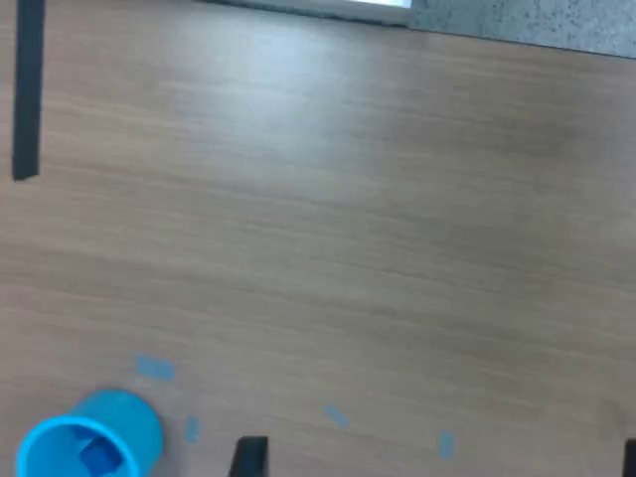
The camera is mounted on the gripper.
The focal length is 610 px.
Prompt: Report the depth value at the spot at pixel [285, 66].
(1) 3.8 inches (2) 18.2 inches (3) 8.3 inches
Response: 2

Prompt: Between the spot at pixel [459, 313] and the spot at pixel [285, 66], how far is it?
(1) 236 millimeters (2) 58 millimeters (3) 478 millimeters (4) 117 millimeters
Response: 1

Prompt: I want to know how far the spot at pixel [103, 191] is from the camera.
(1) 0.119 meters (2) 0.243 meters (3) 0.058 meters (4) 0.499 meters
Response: 4

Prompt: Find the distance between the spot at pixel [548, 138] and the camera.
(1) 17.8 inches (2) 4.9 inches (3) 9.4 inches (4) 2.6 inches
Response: 1

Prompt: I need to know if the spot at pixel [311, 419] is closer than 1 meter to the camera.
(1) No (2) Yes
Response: 2

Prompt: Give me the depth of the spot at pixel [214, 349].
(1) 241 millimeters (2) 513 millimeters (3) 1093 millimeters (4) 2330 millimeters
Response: 2

